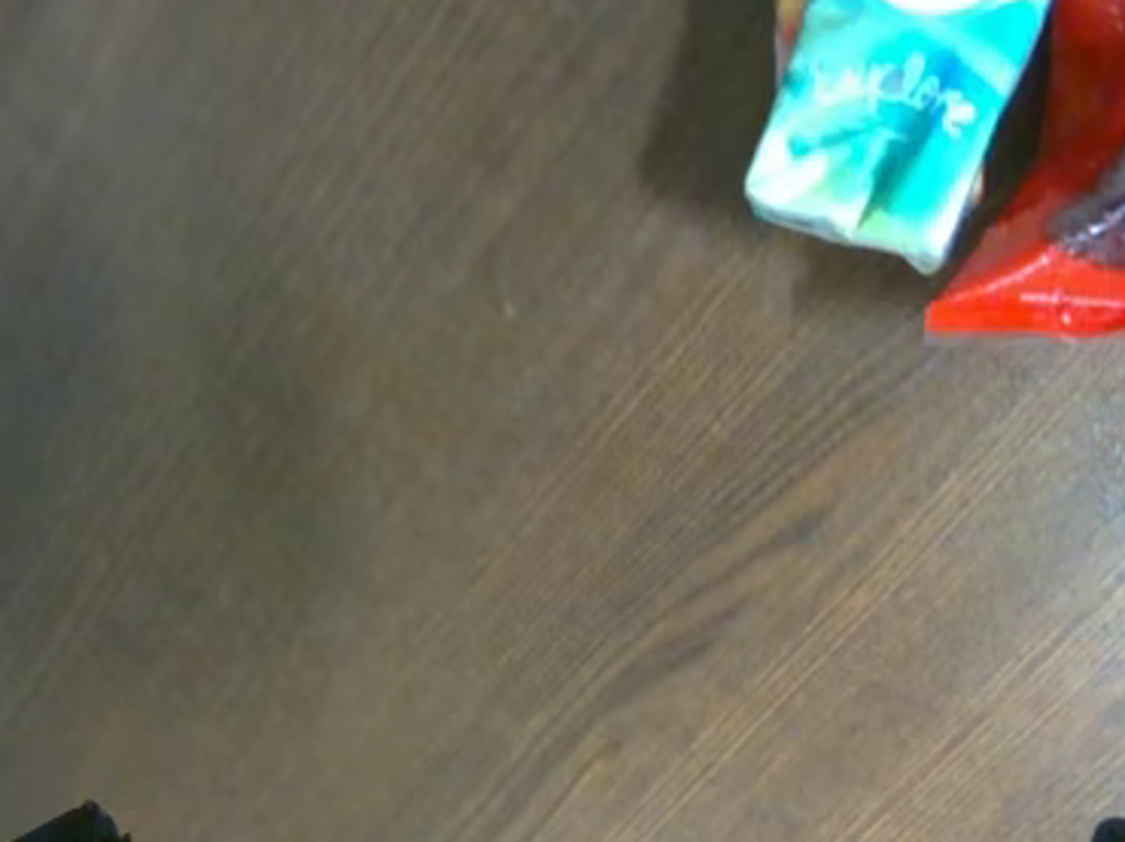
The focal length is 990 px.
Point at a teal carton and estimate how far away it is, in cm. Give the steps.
Pixel: (898, 98)
Endpoints: (792, 51), (1000, 120)
Size in pixels = sqrt((1000 - 792)^2 + (120 - 51)^2) = 219 px
Physical size: about 5.2 cm
Distance from the camera = focal length * physical size / size in pixels = 990 * 5.2 / 219 = 23.5 cm
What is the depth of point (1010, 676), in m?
0.291
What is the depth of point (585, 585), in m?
0.317
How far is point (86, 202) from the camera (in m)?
0.344
